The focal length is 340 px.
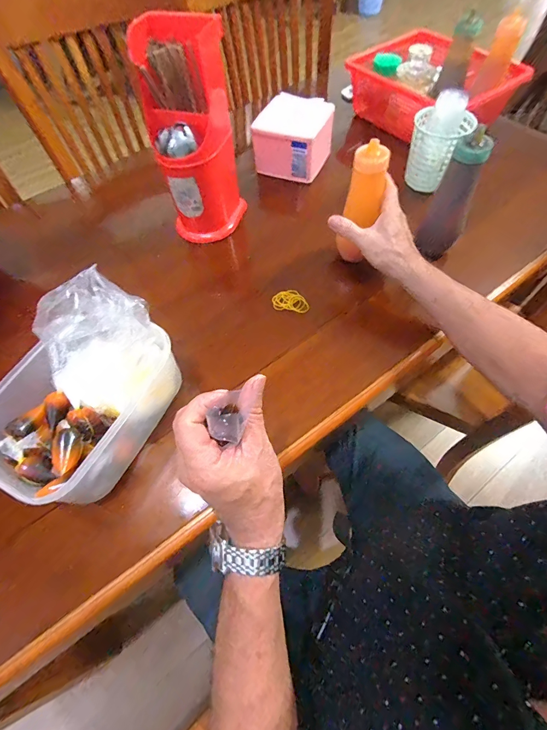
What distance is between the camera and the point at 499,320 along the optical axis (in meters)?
0.403

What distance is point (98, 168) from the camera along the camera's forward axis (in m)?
0.882

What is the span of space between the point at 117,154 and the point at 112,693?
1.449m

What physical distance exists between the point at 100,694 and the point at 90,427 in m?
1.014

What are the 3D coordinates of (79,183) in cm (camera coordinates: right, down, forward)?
(-49.7, -46.6, 87.2)

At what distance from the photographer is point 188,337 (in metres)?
1.034

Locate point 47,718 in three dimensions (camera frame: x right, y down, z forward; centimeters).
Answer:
(-58.1, 91.0, 87.6)

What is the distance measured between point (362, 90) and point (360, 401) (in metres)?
0.680

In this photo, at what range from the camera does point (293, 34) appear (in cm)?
83.1

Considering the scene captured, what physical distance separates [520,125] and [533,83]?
67 mm

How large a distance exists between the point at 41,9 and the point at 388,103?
27.60 inches

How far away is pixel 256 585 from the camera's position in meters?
0.275

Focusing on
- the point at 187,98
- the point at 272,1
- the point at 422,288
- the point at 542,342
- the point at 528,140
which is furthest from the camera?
the point at 272,1

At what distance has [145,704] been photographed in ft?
3.101

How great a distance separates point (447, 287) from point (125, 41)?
529mm

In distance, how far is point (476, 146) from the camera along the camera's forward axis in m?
0.433

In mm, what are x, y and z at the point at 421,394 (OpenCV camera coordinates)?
(332, 66, 765)

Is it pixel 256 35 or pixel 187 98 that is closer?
pixel 187 98

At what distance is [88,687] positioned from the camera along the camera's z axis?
92.0 cm

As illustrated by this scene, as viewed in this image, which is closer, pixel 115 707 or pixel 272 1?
pixel 272 1

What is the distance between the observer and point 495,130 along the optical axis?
71.2 centimetres

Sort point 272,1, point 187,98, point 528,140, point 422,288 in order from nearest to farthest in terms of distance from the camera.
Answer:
1. point 422,288
2. point 187,98
3. point 528,140
4. point 272,1

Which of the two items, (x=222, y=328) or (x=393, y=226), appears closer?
(x=393, y=226)
